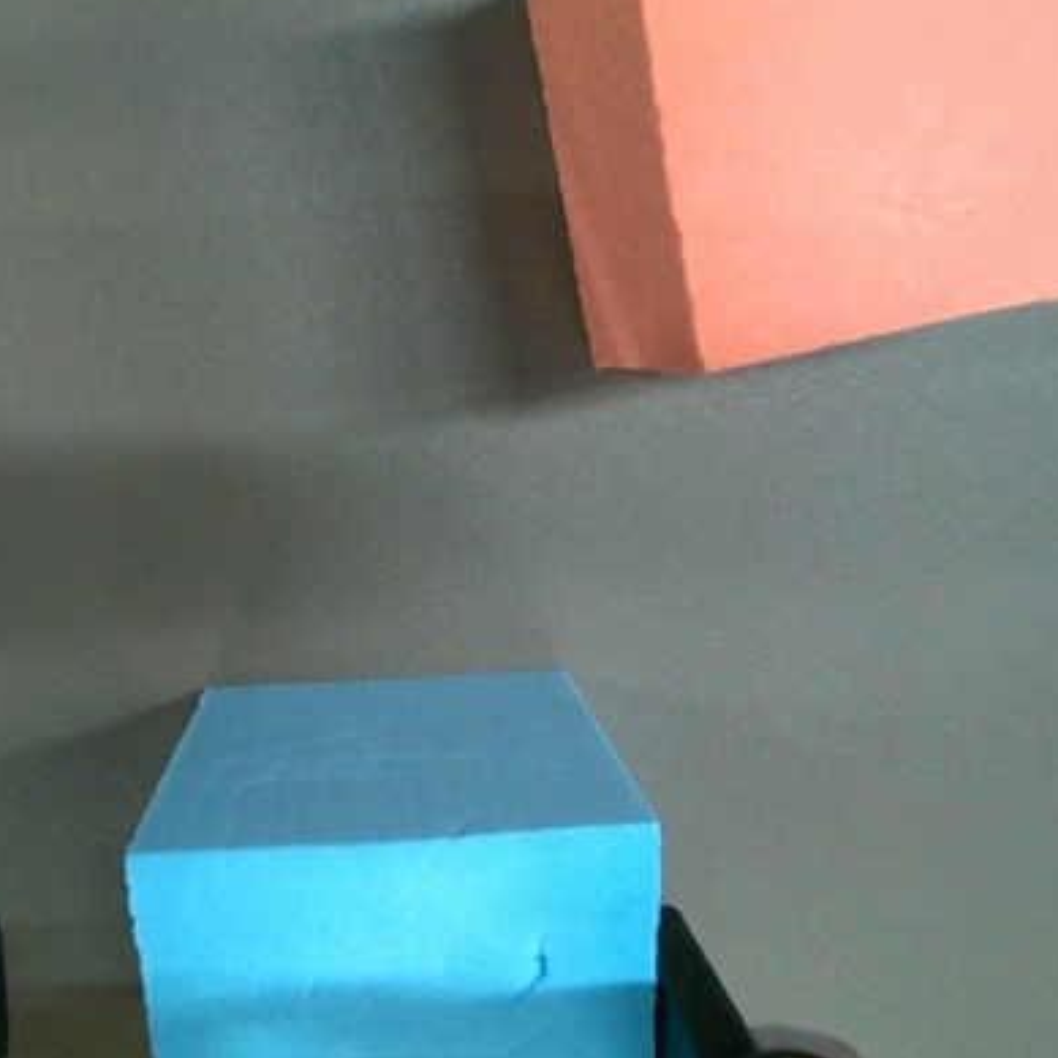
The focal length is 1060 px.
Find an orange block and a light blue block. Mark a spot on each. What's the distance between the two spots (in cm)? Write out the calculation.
Orange block: at (852, 112), depth ~ 10.6 cm
Light blue block: at (393, 879), depth ~ 12.1 cm
Offset across the image ~ 9.5 cm
Depth offset = 12.1 - 10.6 = 1.5 cm
Distance = sqrt(offset across the image**2 + depth offset**2) = sqrt(9.5**2 + 1.5**2) = 9.6 cm
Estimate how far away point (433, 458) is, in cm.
17.1
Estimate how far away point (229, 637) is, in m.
0.176
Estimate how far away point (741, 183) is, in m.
0.107
